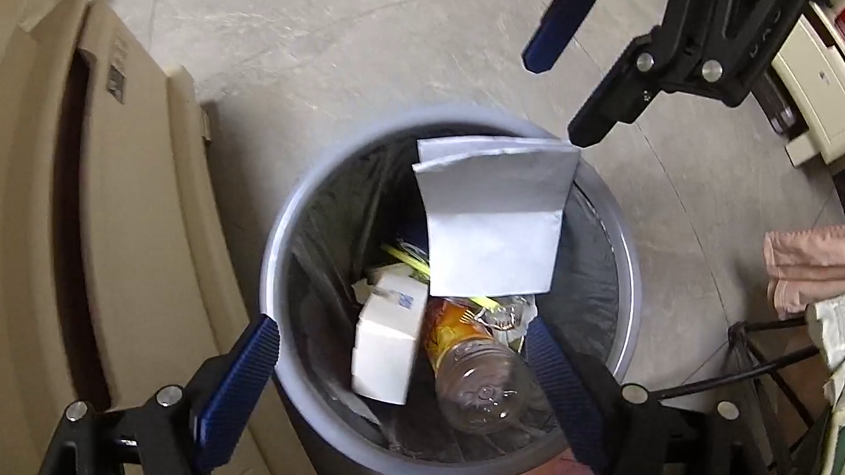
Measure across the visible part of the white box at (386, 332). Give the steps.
True size ≈ 4.2 cm
Edges: (357, 326), (419, 339)
Size in pixels = √((419 − 357)² + (339 − 326)²) = 63 px
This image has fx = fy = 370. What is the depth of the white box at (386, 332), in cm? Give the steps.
Depth = focal length × true size ÷ size in pixels = 370 × 4.2 ÷ 63 = 24.7 cm
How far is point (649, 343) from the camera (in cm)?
39.6
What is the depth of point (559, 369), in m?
0.092
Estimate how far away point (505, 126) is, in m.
0.215
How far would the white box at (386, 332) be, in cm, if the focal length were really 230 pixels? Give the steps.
Depth = focal length × true size ÷ size in pixels = 230 × 4.2 ÷ 63 = 15.3 cm
